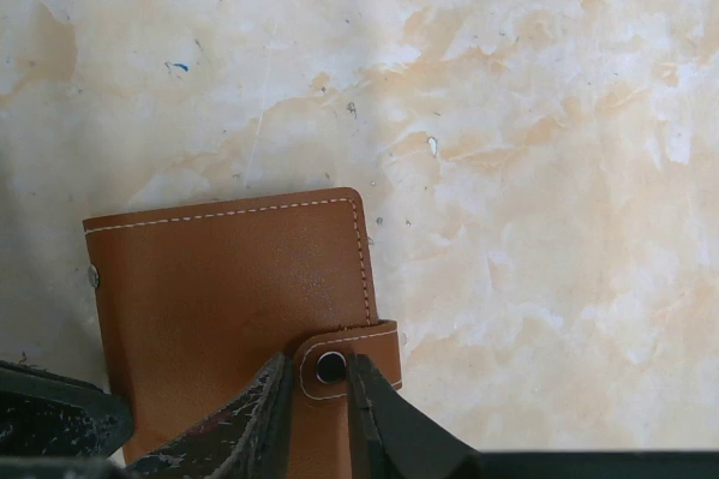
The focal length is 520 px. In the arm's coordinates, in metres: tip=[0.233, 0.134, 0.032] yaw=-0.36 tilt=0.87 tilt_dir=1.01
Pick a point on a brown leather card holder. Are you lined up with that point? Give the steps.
Brown leather card holder: pixel (234, 282)
Where the gripper would land if lowered straight down: (320, 361)
Error right in the image ~ -0.024 m
Error up in the image ~ 0.023 m
Image right, in the arm's axes = (cos(yaw), sin(yaw)) = (cos(-0.36), sin(-0.36)) = (0.936, -0.352)
Image up, in the arm's axes = (-sin(yaw), cos(yaw)) = (0.352, 0.936)
Move = error right * image right + error up * image up = -0.024 * (0.936, -0.352) + 0.023 * (0.352, 0.936) = (-0.014, 0.030) m
Goal = tip + move = (0.233, 0.134) + (-0.014, 0.030) = (0.219, 0.164) m
Length of the move = sqrt((-0.014)**2 + 0.030**2) = 0.033 m
Lined up (within 0.02 m)? 0.033 >= 0.02, so no
